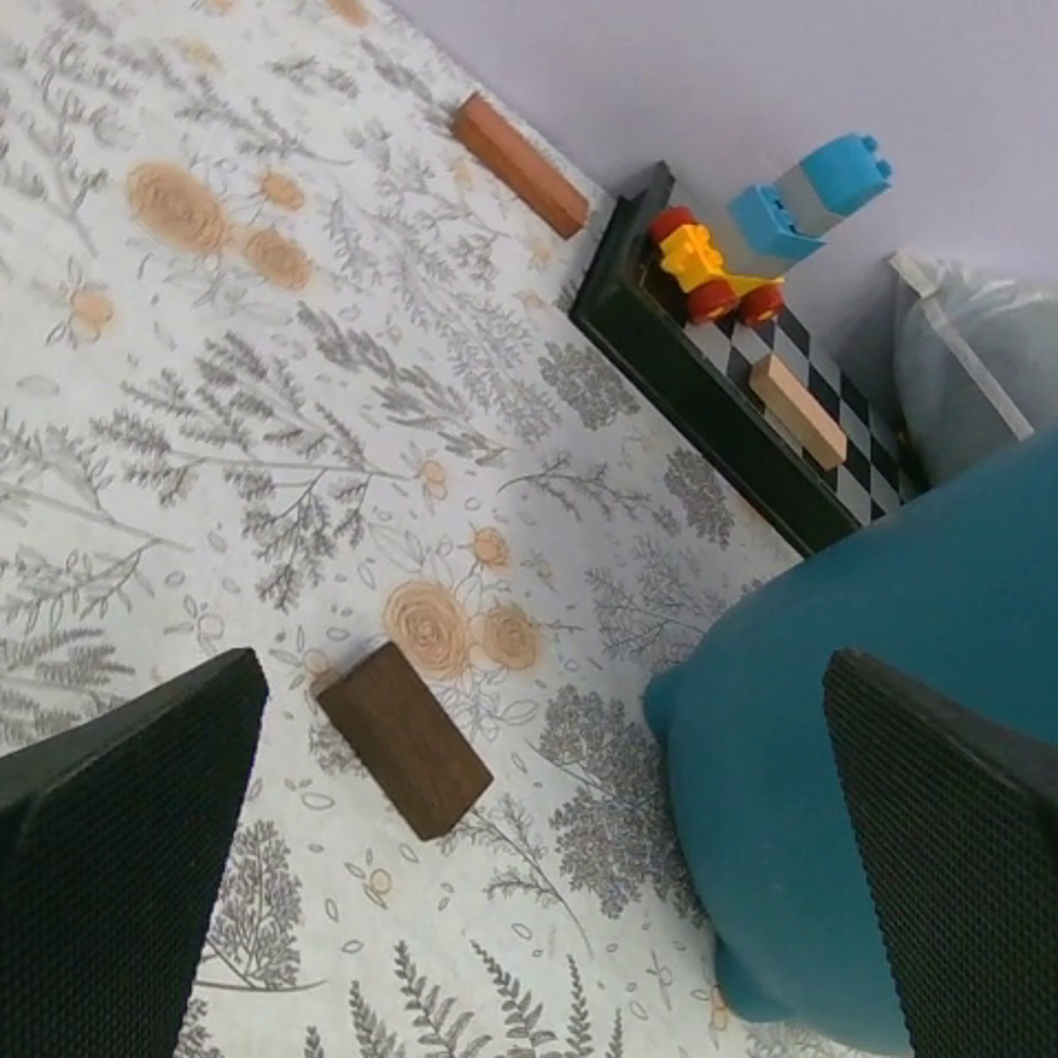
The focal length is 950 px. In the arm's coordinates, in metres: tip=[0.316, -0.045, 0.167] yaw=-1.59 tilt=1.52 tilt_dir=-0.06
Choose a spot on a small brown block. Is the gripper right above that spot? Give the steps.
Small brown block: at (382, 710)
Where the gripper would land: (134, 876)
Offset right in the picture ≈ 0.059 m
Offset up in the picture ≈ 0.061 m
Picture right, in the arm's axes = (cos(yaw), sin(yaw)) = (cos(-1.59), sin(-1.59)) = (-0.019, -1.000)
Picture up, in the arm's axes = (-sin(yaw), cos(yaw)) = (1.000, -0.019)
Move = offset right × picture right + offset up × picture up = 0.059 × (-0.019, -1.000) + 0.061 × (1.000, -0.019) = (0.060, -0.060) m
New position = tip + move = (0.316, -0.045) + (0.060, -0.060) = (0.376, -0.105) m
Length of the move = √(0.060² + (-0.060)²) = 0.085 m
Lined up (within 0.02 m)? 0.085 ≥ 0.02, so no
